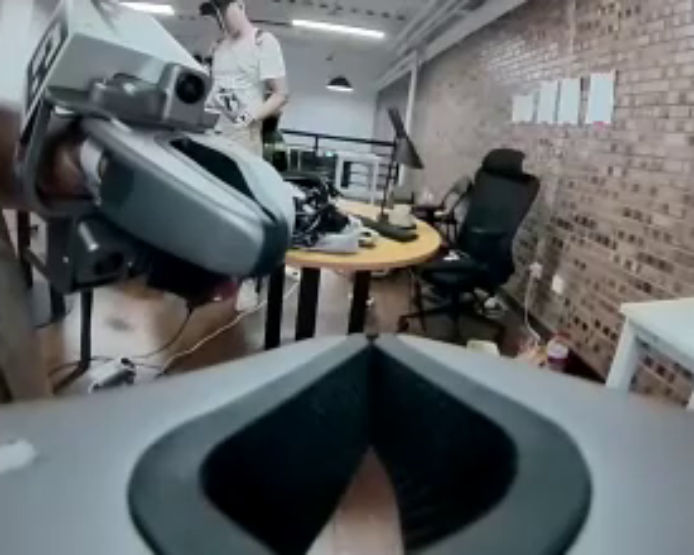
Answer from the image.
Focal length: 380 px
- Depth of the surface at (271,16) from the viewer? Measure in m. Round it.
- 4.05 metres.
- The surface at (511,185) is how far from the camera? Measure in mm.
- 2060 millimetres.
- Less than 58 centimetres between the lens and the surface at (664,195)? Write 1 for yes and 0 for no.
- 0
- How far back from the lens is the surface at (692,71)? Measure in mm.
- 1039 millimetres.
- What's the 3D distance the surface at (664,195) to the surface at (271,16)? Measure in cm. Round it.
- 472 centimetres.
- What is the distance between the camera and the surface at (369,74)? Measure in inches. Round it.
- 180 inches.
